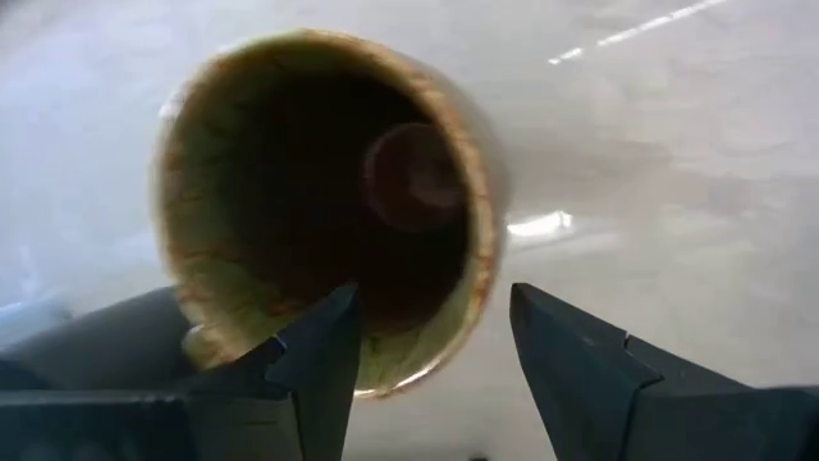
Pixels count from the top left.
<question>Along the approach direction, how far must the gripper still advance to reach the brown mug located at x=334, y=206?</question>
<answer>Approximately 0.086 m</answer>
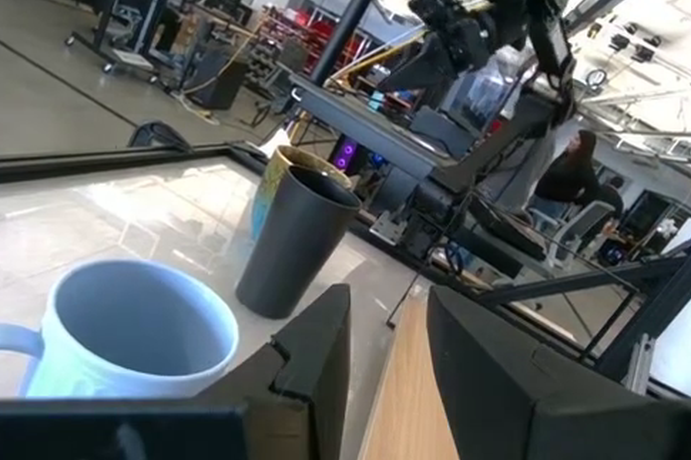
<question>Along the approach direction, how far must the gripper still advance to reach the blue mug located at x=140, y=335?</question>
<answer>Approximately 0.084 m</answer>
